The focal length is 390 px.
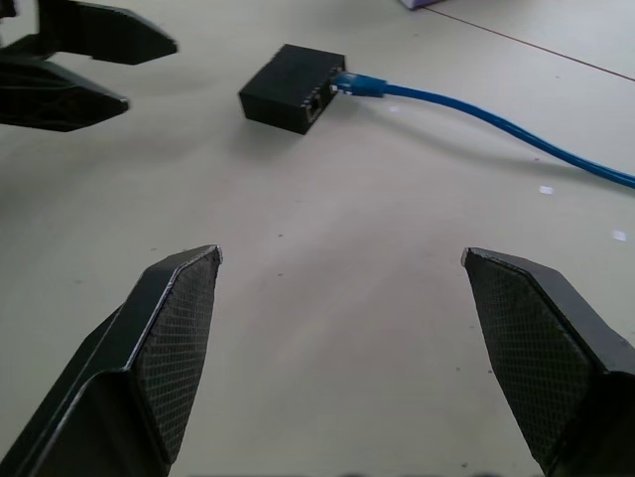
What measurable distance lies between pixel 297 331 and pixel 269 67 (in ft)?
0.583

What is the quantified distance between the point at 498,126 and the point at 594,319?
0.561ft

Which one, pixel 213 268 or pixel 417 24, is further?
pixel 417 24

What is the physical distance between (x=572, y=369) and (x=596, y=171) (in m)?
0.168

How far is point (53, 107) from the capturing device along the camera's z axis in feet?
0.593

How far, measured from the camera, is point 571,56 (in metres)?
0.242

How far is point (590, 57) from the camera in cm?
23.8

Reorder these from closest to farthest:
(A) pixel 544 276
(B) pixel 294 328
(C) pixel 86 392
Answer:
(C) pixel 86 392
(A) pixel 544 276
(B) pixel 294 328

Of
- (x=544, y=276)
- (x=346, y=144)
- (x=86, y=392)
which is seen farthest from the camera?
(x=346, y=144)

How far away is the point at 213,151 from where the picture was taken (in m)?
0.241

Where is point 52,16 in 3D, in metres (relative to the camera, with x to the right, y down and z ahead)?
(-0.142, -0.121, 0.211)

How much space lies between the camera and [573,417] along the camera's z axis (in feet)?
0.199

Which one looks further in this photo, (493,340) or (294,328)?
(294,328)

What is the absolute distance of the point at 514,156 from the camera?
0.202 meters

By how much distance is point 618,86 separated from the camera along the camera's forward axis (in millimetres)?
220

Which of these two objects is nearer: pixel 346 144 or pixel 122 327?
pixel 122 327

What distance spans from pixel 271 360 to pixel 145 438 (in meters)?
0.080

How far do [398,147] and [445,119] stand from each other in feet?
0.111

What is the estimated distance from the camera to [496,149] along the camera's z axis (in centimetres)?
20.6

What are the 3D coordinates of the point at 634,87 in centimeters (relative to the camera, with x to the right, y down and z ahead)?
(18.1, -8.4, 21.8)

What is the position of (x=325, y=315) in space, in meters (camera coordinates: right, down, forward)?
(0.005, 0.031, 0.158)

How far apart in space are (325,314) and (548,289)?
0.098 meters

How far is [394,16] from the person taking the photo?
296 mm
